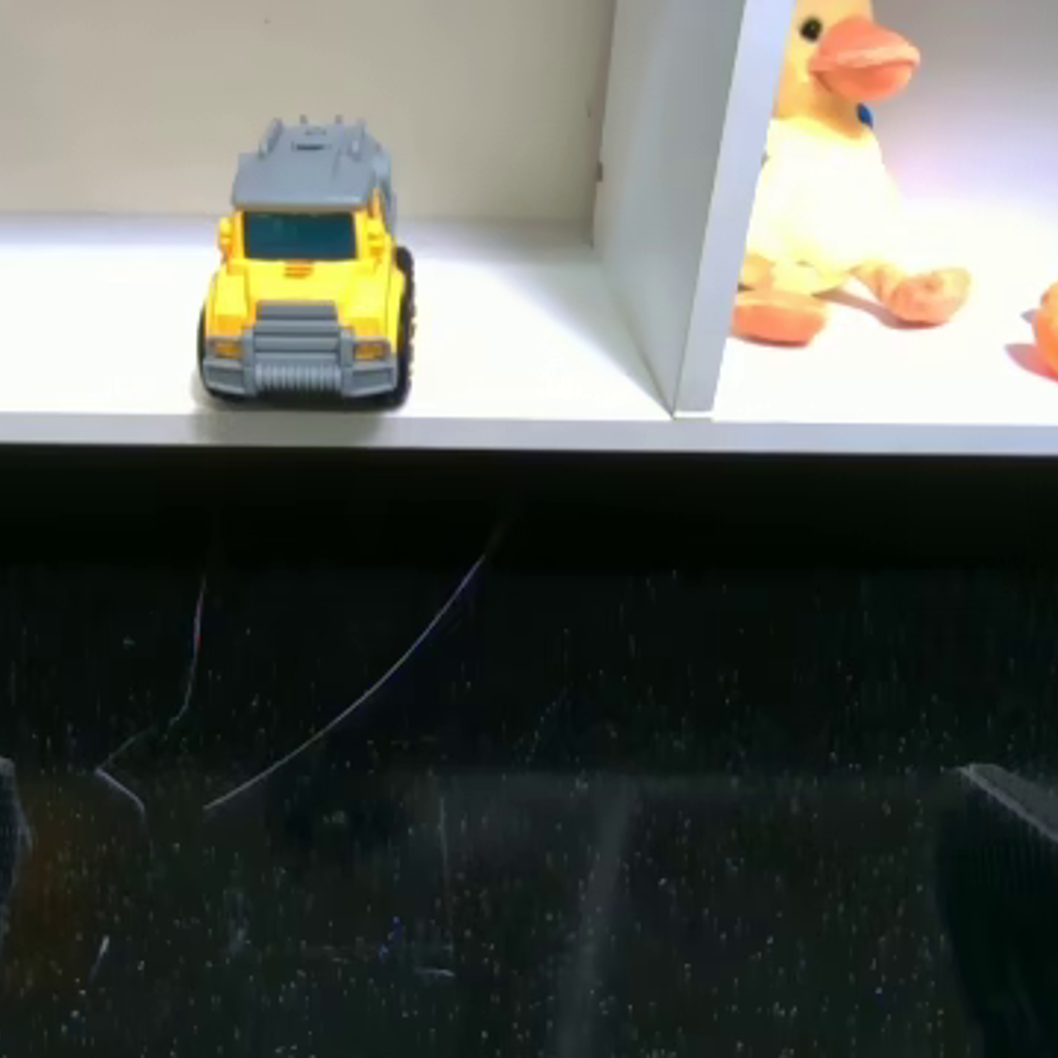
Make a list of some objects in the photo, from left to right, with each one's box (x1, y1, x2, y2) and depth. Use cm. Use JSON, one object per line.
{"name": "yellow toy truck", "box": [197, 118, 414, 406], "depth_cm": 26.6}
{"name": "yellow duck plush toy", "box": [735, 0, 970, 344], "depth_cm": 35.5}

